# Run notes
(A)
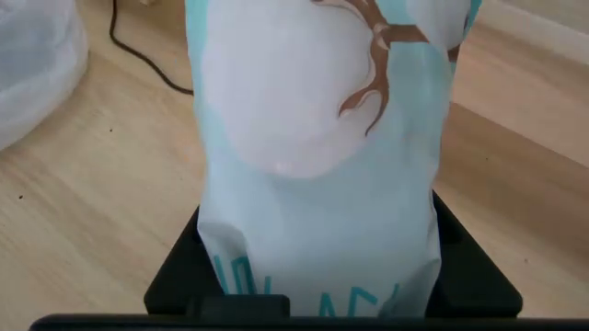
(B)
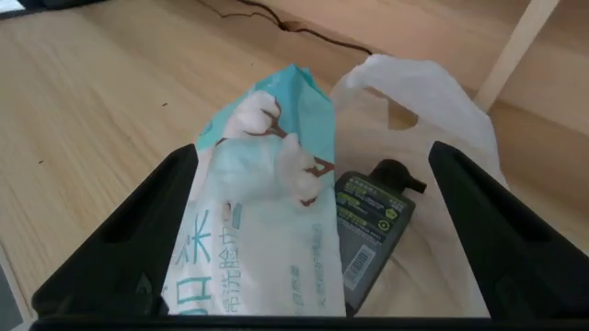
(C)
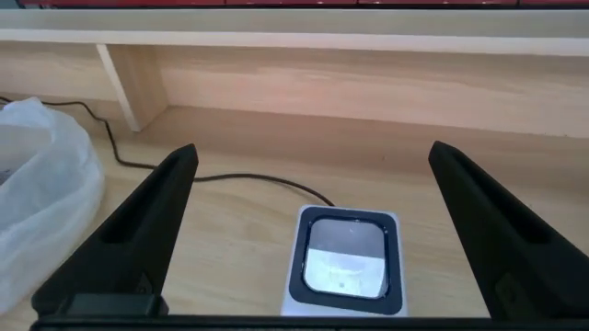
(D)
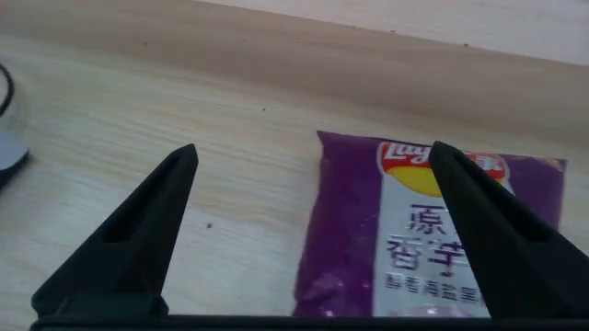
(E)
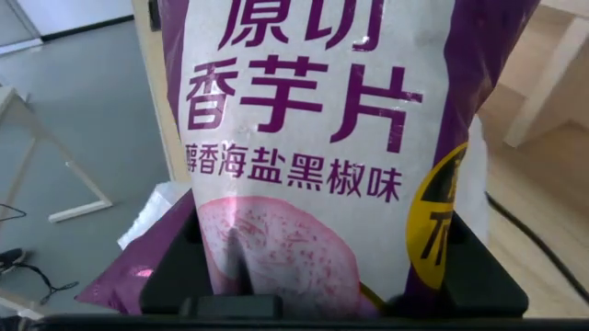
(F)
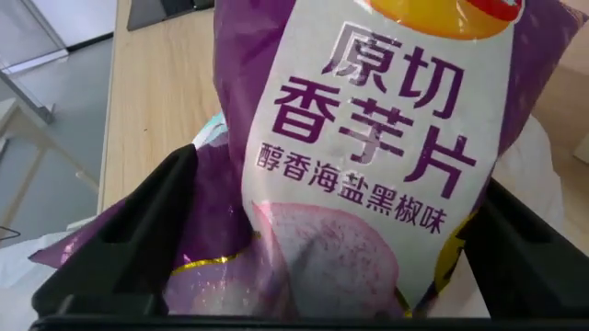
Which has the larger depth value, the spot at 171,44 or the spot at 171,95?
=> spot at 171,44
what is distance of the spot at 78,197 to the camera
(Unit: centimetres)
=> 165.3
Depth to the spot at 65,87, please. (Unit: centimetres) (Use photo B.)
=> 38.5
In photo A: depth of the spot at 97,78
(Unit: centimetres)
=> 37.8
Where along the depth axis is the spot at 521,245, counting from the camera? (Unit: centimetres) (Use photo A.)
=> 31.7
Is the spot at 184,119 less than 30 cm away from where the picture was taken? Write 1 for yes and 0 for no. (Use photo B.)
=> 0
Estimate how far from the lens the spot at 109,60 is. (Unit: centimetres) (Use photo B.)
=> 44.6
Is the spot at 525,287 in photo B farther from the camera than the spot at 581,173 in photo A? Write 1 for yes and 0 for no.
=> 0
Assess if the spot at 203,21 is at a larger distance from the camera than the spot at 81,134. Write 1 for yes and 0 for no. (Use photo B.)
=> 1
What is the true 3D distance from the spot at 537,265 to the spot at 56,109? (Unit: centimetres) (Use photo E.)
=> 266.2
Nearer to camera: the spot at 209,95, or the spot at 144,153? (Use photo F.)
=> spot at 144,153
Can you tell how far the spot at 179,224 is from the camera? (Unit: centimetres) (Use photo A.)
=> 28.5
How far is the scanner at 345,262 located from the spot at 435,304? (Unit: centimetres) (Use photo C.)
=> 10.4
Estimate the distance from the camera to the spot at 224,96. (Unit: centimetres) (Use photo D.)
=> 32.0
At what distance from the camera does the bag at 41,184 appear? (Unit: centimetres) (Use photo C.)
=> 29.7
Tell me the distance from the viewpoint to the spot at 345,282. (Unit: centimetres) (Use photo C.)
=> 23.3
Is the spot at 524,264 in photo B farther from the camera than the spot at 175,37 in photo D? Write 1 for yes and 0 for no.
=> 0
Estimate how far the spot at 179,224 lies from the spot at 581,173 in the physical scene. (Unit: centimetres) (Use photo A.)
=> 46.7
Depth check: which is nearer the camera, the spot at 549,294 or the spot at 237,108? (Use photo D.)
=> spot at 549,294
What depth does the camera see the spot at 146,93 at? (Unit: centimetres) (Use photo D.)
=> 31.6
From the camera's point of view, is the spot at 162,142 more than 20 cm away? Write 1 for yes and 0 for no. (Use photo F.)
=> 1
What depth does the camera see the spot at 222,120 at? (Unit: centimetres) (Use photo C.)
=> 55.5
